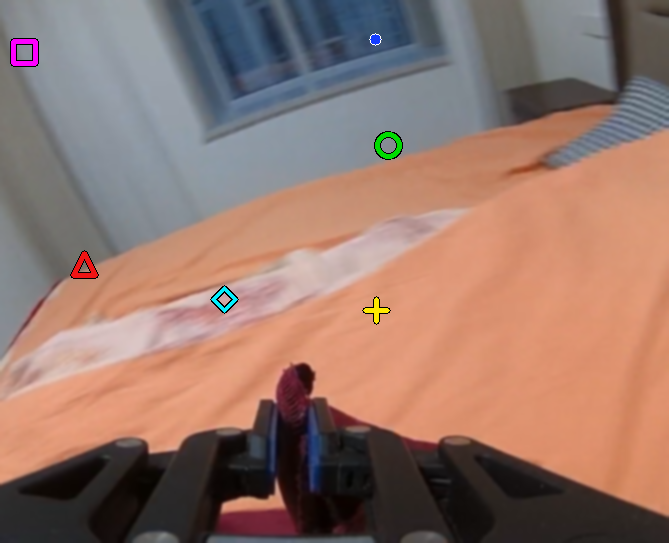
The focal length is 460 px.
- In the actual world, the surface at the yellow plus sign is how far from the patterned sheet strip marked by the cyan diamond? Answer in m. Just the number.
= 0.27
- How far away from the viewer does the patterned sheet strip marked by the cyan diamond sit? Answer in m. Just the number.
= 0.74
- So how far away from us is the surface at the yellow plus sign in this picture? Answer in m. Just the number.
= 0.60
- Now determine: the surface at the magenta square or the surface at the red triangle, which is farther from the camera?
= surface at the red triangle
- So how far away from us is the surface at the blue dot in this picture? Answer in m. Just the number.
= 2.97
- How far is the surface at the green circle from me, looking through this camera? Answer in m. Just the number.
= 2.54
